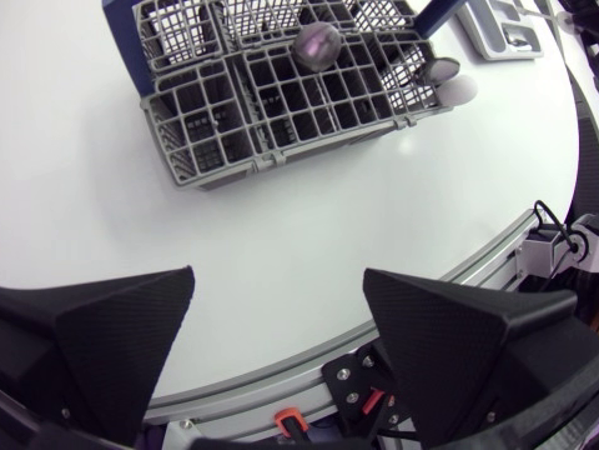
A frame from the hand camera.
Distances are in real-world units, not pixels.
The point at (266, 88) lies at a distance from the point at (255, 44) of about 3 centimeters.
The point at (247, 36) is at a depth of 15 centimeters.
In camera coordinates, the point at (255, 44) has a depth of 15 centimeters.
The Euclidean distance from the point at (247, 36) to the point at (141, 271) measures 24 centimeters.
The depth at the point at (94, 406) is 4 centimeters.
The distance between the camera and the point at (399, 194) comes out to 31 centimeters.
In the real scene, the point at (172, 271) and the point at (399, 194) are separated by 28 centimeters, point to point.
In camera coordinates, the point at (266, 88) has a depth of 16 centimeters.
